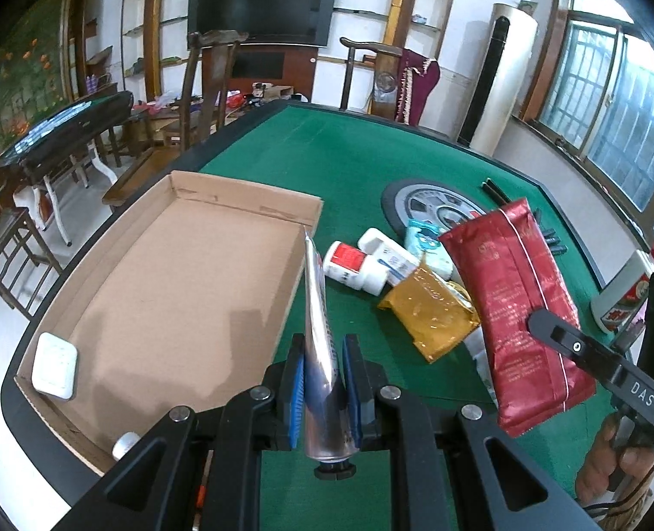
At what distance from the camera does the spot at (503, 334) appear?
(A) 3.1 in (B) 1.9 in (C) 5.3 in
C
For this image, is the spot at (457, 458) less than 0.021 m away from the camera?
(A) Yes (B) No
B
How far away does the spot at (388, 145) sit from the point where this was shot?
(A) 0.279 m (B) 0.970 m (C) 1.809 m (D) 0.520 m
D
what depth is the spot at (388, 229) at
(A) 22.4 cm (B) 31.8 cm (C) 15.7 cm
B
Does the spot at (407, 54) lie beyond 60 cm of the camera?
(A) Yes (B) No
A
